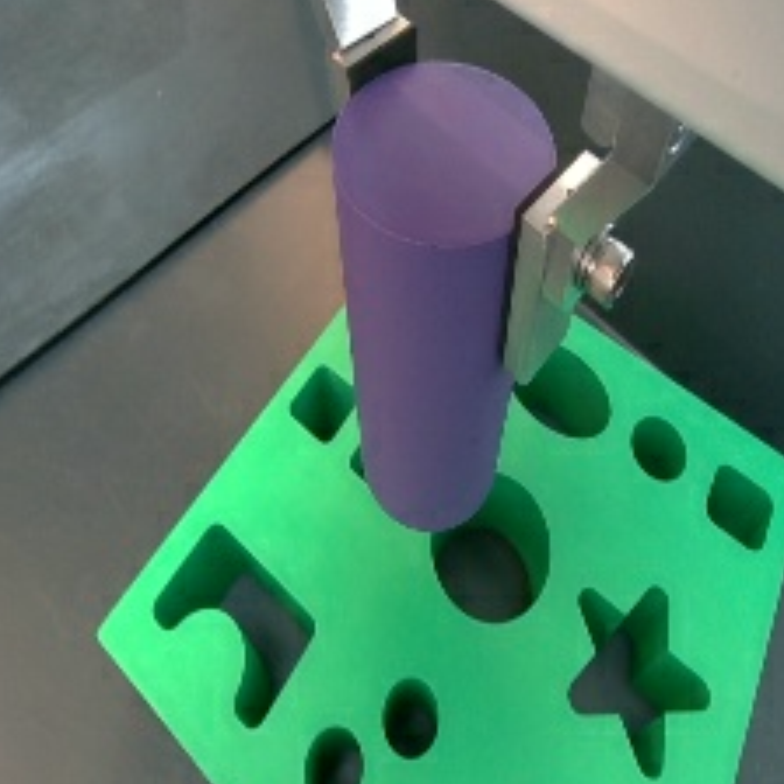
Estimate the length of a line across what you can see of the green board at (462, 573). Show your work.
Real span ≈ 27.1 cm
Endpoints: (151, 561), (777, 587)
Apparent span = √((777 − 151)² + (587 − 561)²) = 627 px
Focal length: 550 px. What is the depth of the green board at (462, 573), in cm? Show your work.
Depth = focal length × real span ÷ apparent span = 550 × 27.1 ÷ 627 = 23.8 cm
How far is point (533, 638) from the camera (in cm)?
22.4
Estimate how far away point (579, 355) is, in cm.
28.6
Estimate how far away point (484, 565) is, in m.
0.286
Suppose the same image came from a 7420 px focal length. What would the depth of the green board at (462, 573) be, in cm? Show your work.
Depth = focal length × real span ÷ apparent span = 7420 × 27.1 ÷ 627 = 320.7 cm
